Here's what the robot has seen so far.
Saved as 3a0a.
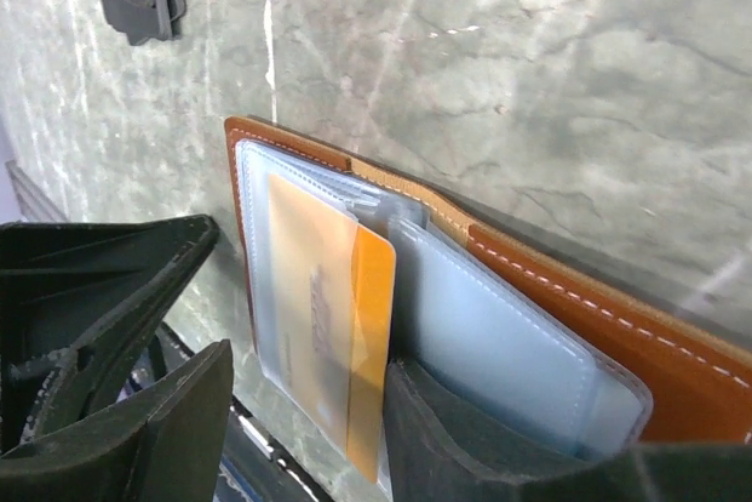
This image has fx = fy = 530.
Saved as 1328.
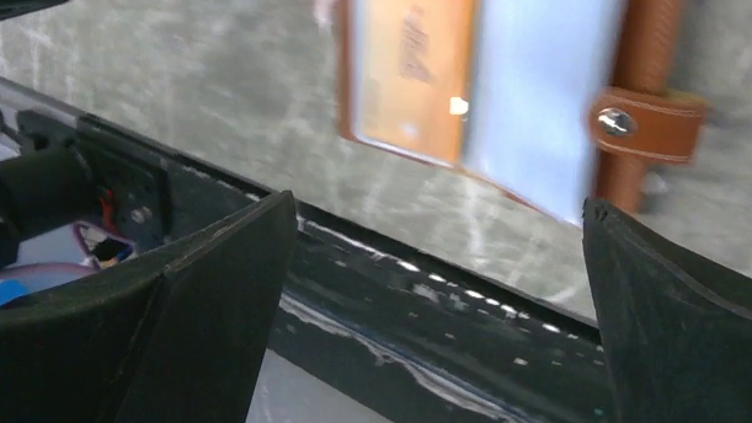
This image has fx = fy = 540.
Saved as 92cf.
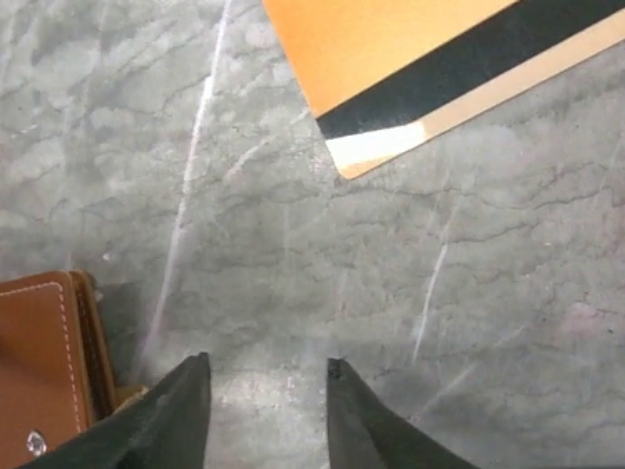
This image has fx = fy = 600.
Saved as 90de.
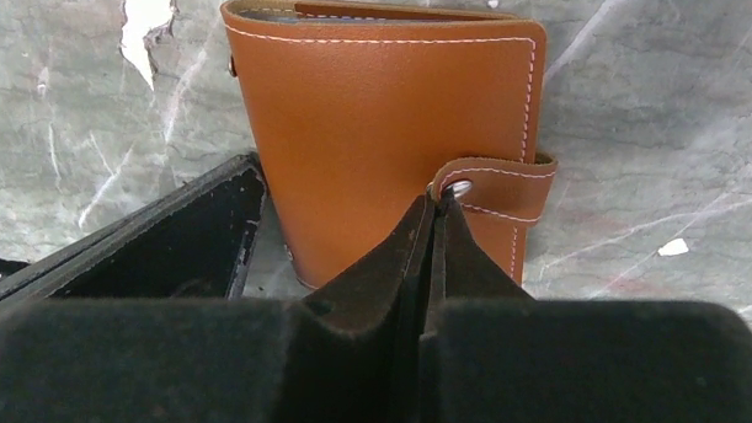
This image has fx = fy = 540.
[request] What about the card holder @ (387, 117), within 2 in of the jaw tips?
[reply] Yep
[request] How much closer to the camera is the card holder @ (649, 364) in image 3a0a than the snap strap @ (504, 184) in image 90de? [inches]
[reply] 2.4 in
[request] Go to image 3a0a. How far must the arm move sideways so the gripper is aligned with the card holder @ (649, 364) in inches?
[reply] 2.4 in right
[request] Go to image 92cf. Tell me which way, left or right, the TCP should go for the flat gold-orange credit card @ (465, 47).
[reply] Right
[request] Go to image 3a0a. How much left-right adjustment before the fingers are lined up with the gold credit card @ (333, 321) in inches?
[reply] 0.3 in right
